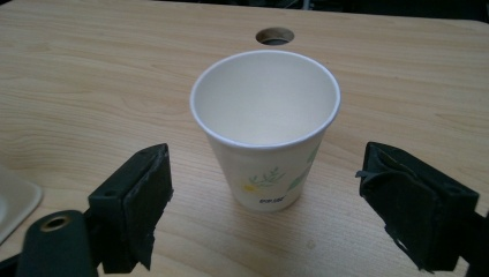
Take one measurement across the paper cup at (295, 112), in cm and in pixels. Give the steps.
Real size ≈ 6.5 cm
Edge pixels: (215, 152), (339, 91)
Apparent size = √((339 − 215)² + (152 − 91)²) = 138 px
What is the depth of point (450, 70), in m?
0.253
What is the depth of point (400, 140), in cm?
20.0
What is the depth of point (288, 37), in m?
0.325
